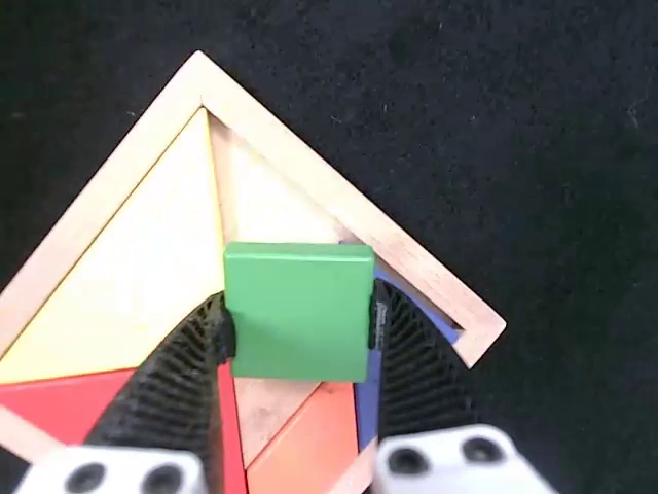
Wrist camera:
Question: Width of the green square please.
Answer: roughly 0.036m

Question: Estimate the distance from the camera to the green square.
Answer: roughly 0.119m

